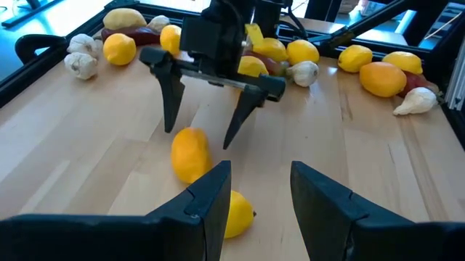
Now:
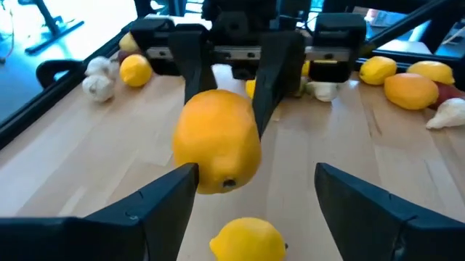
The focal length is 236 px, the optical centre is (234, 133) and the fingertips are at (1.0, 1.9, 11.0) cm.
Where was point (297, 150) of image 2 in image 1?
[274, 132]
